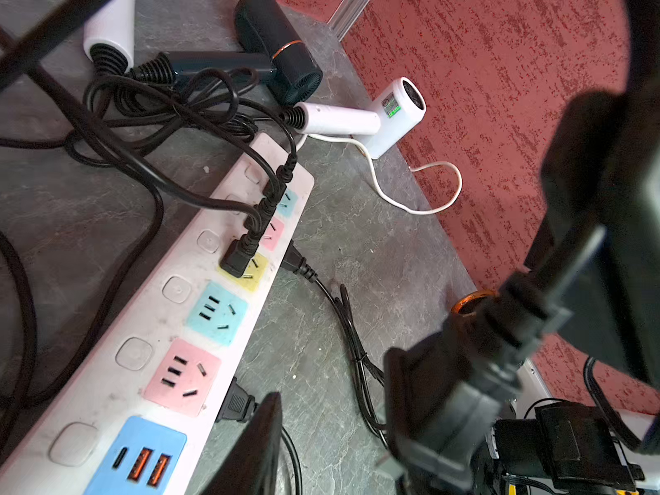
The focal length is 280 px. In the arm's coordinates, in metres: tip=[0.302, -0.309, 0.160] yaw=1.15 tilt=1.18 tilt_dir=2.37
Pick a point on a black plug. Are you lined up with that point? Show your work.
Black plug: pixel (237, 261)
Going straight down, the gripper lands at: (335, 403)
Offset right in the picture: about -0.007 m
Offset up in the picture: about 0.098 m
Picture right, in the arm's axes = (cos(yaw), sin(yaw)) = (cos(1.15), sin(1.15)) = (0.408, 0.913)
Picture up, in the arm's axes = (-sin(yaw), cos(yaw)) = (-0.913, 0.408)
Move = offset right * picture right + offset up * picture up = -0.007 * (0.408, 0.913) + 0.098 * (-0.913, 0.408) = (-0.092, 0.034) m
Goal = tip + move = (0.302, -0.309) + (-0.092, 0.034) = (0.210, -0.275) m
Length of the move = sqrt((-0.092)^2 + 0.034^2) = 0.098 m
Lined up (within 0.02 m)? 0.098 >= 0.02, so no
